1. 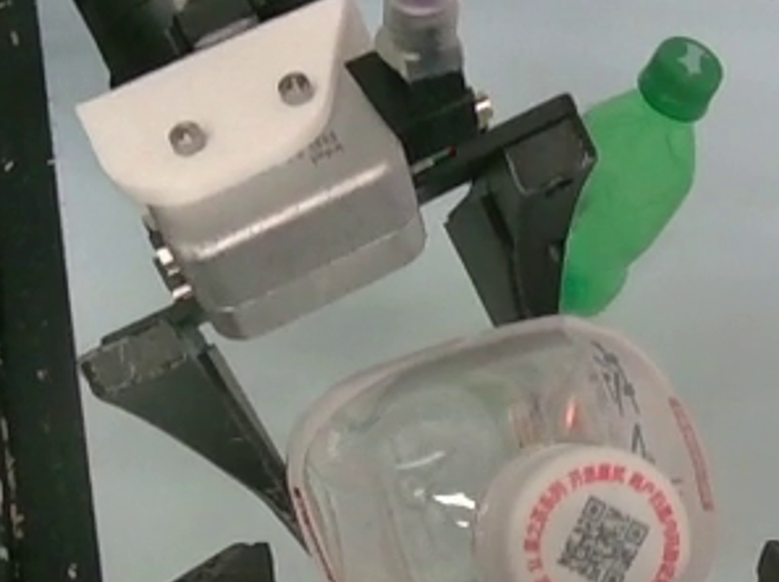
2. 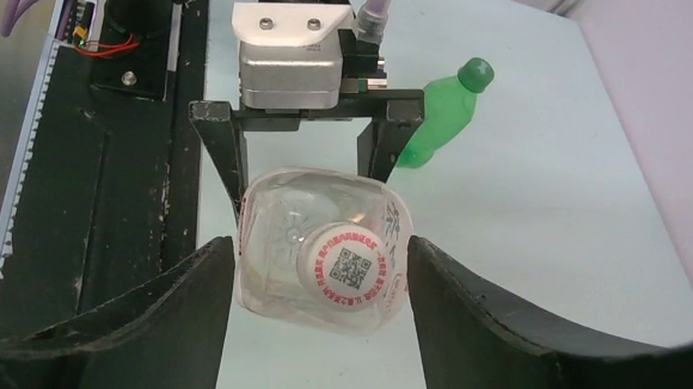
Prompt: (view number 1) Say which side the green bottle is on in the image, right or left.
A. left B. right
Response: B

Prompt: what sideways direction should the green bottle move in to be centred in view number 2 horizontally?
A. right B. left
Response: B

